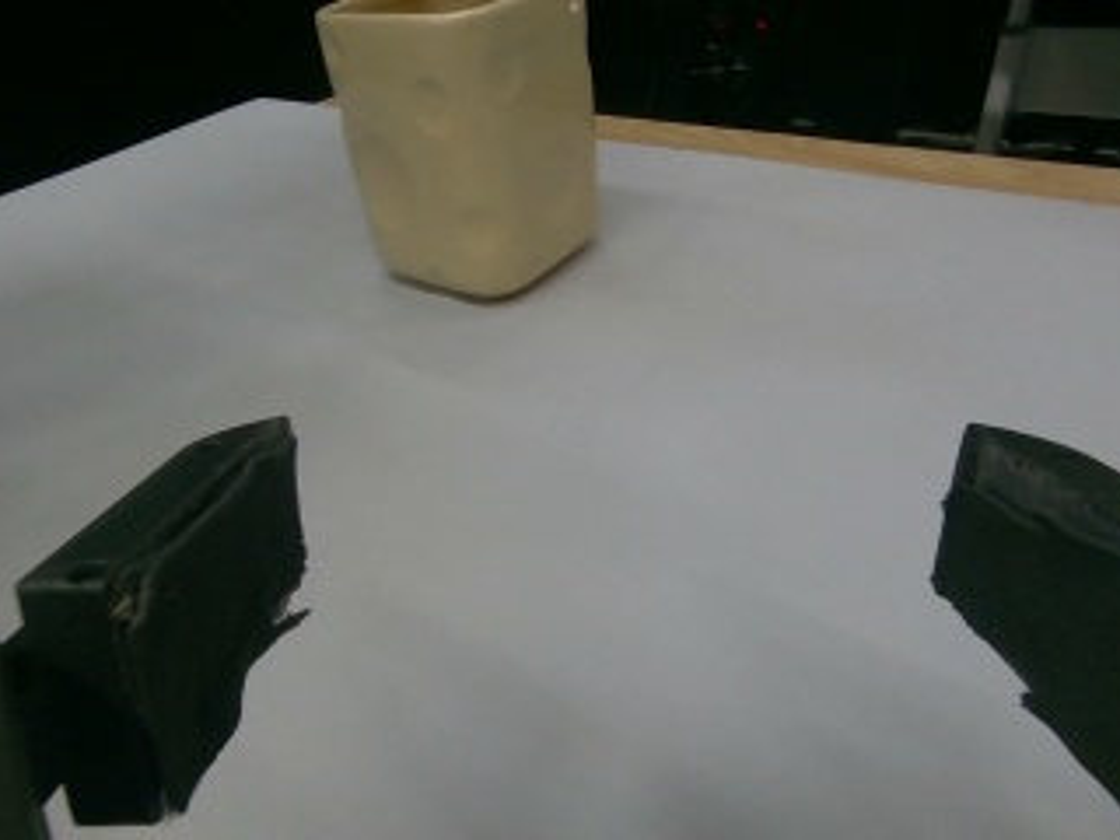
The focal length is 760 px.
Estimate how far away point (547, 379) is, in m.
0.27
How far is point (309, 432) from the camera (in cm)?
26.3
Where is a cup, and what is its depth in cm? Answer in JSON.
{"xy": [467, 141], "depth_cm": 27.1}
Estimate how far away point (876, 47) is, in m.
1.54
